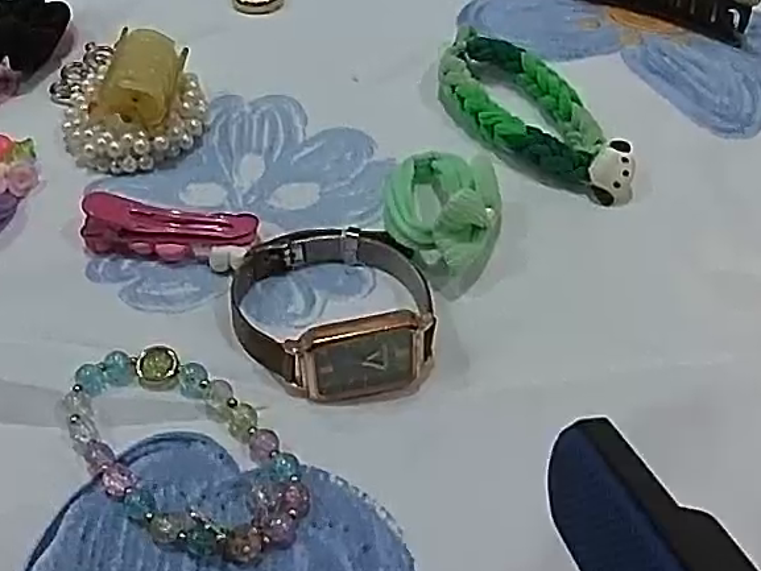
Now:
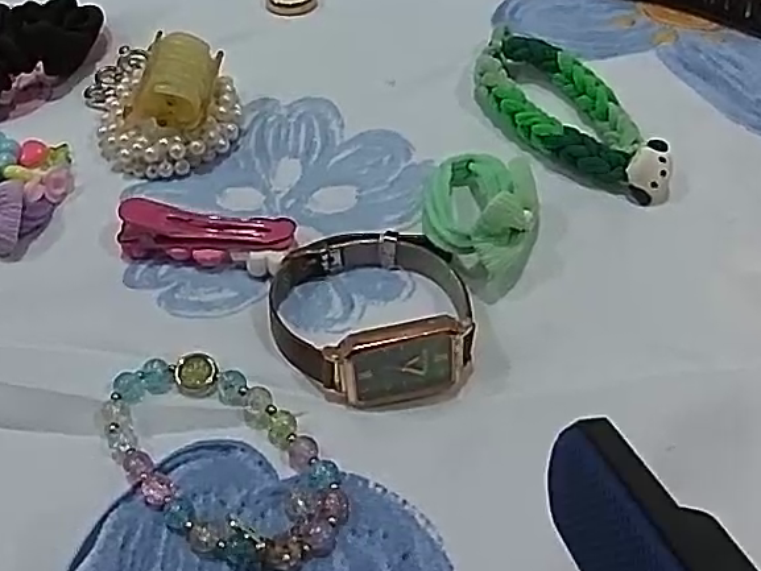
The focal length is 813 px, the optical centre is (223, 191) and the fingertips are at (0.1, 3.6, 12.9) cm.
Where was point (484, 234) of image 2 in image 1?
[445, 231]
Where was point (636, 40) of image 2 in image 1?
[600, 42]
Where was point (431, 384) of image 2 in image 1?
[393, 379]
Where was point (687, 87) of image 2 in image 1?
[651, 89]
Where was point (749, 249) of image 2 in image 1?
[714, 248]
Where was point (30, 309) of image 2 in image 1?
out of view
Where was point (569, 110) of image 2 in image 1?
[532, 109]
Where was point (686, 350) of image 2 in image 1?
[649, 346]
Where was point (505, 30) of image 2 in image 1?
[470, 31]
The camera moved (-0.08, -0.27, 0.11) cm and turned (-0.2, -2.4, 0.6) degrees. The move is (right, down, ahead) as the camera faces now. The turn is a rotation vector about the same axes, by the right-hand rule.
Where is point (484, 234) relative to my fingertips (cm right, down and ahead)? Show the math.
Same point in image 1: (445, 231)
Lens distortion: small
Corrected for the turn = (445, 231) rotated by (0.2, 2.4, -0.6) degrees = (482, 226)
Disparity in y = 226 - 234 = -8 px, too small to triangulate
Depth by eye: about 22.8 cm
Right of the camera: about 7.6 cm
Down from the camera: about 1.3 cm
Offset = (right, down, depth) - fingertips = (7.6, 1.3, 22.8) - (0.1, 3.6, 12.9) = (7.5, -2.3, 9.9) cm
Would closing now pinch that exact spot? no
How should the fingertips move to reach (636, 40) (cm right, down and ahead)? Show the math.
Same point in image 1: (600, 42)
Lens distortion: too large to triangulate
Depth by eye: about 30.4 cm
Right of the camera: about 17.2 cm
Down from the camera: about -6.3 cm
Offset = (right, down, depth) - fingertips = (17.2, -6.3, 30.4) - (0.1, 3.6, 12.9) = (17.1, -9.9, 17.5) cm
Would closing now pinch that exact spot? no
